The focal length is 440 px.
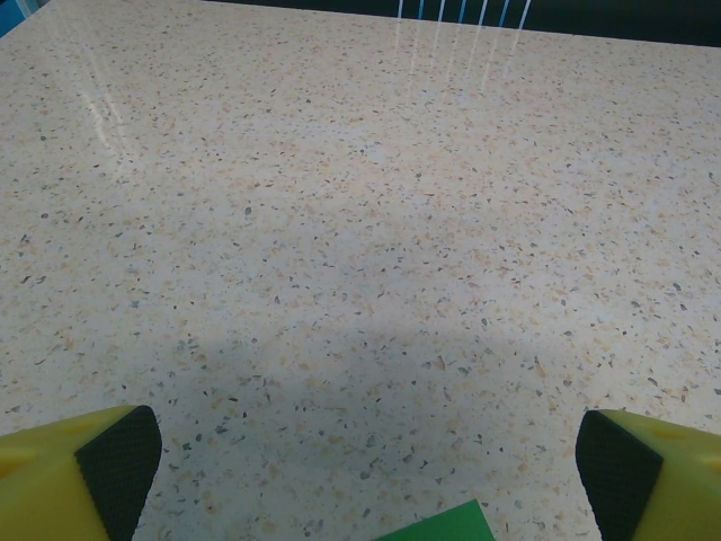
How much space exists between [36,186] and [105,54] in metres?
0.147

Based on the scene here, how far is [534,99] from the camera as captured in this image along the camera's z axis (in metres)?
0.307

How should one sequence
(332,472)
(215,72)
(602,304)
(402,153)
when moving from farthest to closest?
(215,72) → (402,153) → (602,304) → (332,472)

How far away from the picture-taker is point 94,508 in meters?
0.073

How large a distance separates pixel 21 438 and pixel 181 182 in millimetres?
185

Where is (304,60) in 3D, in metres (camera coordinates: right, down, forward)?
(-0.042, -0.157, 0.327)

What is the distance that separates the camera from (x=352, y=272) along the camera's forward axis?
0.205m

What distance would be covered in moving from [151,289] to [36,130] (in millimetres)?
153

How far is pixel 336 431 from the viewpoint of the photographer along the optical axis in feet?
0.523

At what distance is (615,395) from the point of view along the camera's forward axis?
17.3cm

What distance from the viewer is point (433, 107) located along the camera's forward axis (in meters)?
0.295

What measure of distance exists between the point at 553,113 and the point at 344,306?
8.38 inches

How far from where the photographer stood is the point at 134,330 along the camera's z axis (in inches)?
7.12

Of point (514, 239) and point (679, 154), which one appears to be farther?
point (679, 154)

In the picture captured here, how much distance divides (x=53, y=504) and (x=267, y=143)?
0.227m

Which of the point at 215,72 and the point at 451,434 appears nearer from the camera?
the point at 451,434

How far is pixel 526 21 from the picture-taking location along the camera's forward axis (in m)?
0.398

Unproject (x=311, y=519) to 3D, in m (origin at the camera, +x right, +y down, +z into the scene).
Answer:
(-0.016, 0.081, 0.142)

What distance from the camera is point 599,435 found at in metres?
0.084

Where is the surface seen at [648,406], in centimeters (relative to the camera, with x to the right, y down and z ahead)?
(11.3, 5.4, 17.1)

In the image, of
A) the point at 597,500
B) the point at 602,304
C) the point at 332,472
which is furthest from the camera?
the point at 602,304

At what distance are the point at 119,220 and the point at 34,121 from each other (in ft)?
0.374

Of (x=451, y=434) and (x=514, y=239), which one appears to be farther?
(x=514, y=239)
